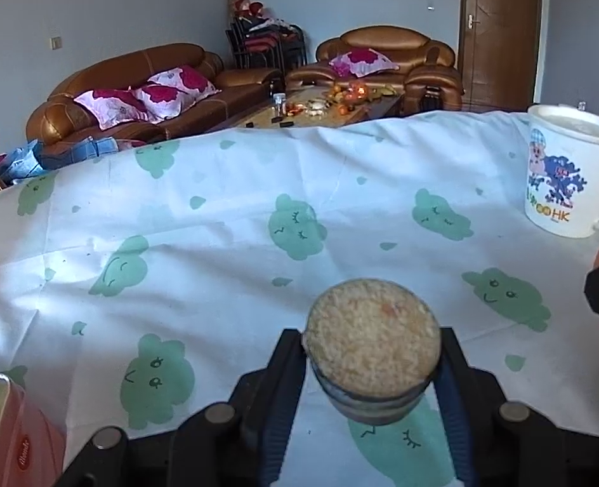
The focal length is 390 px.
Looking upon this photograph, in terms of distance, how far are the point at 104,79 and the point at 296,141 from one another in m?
2.646

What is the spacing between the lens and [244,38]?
11.914ft

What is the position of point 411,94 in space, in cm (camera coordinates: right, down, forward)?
(87.0, -121.0, 287.1)

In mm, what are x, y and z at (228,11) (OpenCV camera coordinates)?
(-920, -2633, 3864)

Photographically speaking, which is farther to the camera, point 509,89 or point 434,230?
point 509,89

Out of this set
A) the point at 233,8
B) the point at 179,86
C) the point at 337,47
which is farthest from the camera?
the point at 233,8

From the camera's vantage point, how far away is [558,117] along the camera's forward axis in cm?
26.8

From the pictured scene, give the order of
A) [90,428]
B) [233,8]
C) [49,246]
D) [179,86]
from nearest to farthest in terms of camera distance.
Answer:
1. [90,428]
2. [49,246]
3. [179,86]
4. [233,8]

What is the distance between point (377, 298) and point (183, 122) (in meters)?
2.444

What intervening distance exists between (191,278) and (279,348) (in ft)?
0.576

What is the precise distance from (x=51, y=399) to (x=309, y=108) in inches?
73.64

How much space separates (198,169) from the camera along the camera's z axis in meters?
0.324

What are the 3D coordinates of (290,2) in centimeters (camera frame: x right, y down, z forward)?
(-20.0, -266.9, 375.0)

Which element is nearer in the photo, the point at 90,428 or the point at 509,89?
the point at 90,428

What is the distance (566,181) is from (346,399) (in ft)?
0.861

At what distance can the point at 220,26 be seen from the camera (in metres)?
3.814

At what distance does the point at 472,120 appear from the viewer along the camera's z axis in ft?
1.171

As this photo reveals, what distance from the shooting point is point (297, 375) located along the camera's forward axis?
4.17 inches

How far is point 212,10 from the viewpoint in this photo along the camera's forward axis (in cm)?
362.3

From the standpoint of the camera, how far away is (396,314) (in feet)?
0.331

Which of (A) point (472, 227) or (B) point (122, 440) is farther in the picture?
(A) point (472, 227)

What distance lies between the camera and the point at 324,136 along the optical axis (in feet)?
1.140

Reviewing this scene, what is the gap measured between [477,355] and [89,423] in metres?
0.212
